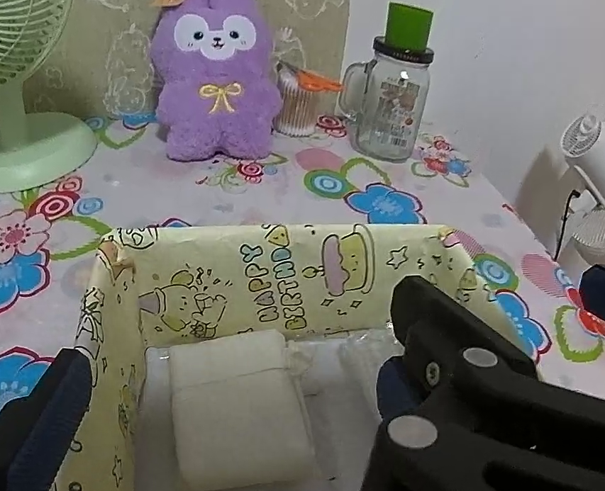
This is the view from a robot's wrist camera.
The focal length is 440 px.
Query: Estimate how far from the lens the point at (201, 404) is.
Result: around 21.2 centimetres
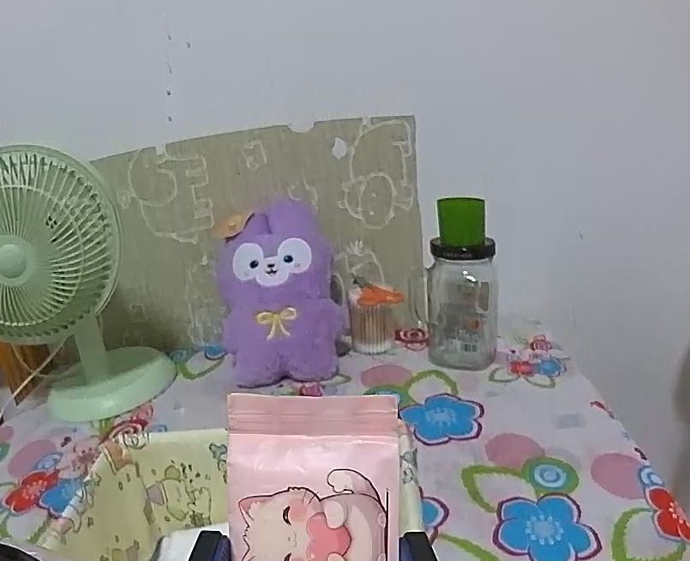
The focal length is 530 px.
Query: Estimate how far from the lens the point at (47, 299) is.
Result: around 47.2 centimetres
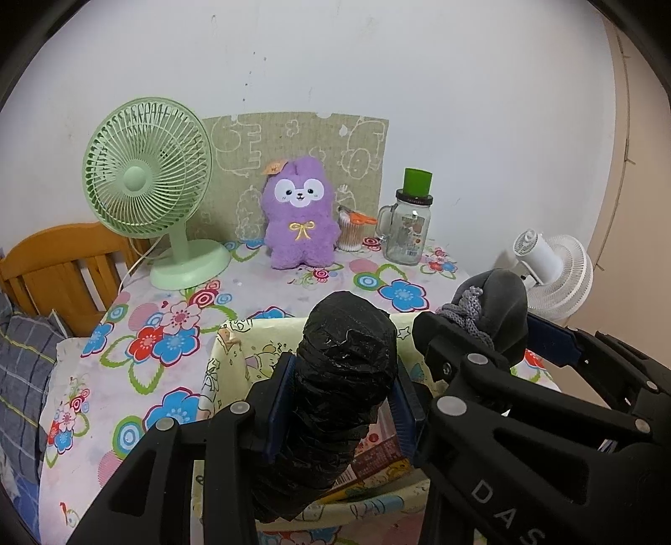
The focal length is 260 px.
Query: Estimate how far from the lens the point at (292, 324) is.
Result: around 21.1 centimetres
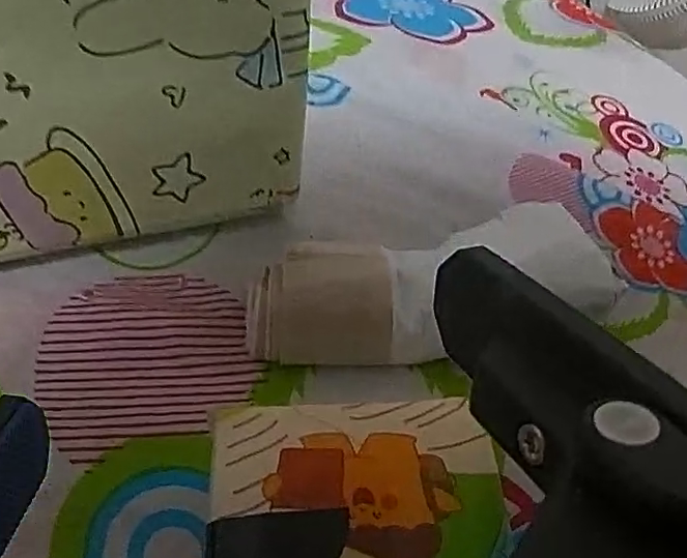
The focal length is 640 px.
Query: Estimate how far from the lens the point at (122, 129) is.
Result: around 14.3 centimetres
